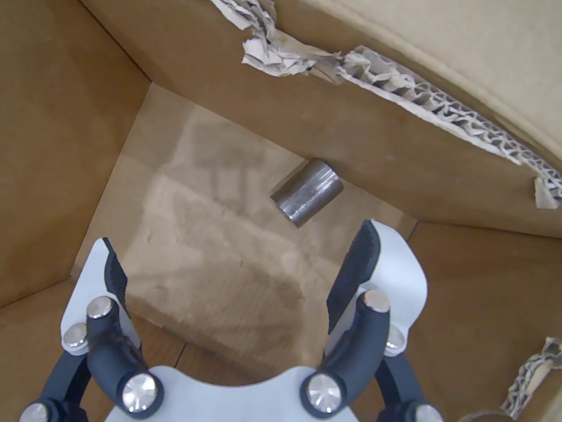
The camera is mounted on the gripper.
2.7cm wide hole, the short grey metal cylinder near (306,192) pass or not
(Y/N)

N

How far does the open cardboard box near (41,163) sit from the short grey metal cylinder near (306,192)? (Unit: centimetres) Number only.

19.4

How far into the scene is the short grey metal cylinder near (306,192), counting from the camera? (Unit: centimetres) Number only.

20.4

